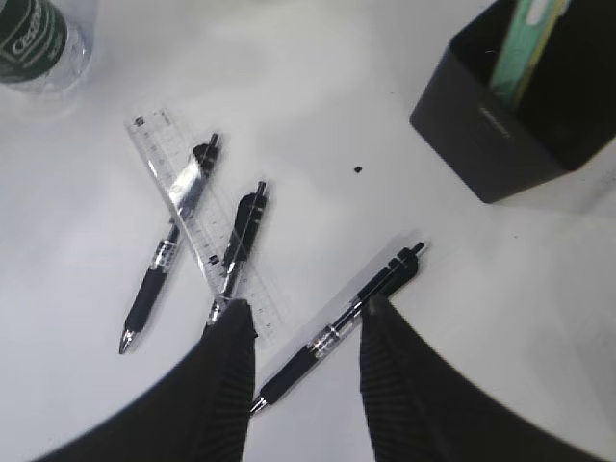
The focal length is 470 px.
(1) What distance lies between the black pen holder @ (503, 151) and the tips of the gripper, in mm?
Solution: approx 148 mm
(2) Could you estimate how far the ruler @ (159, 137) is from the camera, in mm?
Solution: It's roughly 309 mm from the lens.
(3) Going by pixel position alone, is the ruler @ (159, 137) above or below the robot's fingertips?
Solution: The ruler @ (159, 137) appears above the robot's fingertips in the 2D image.
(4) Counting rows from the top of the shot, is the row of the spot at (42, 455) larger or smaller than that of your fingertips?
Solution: The row number is larger for the spot at (42, 455).
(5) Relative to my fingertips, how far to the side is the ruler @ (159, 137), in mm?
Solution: From here, 91 mm to the left.
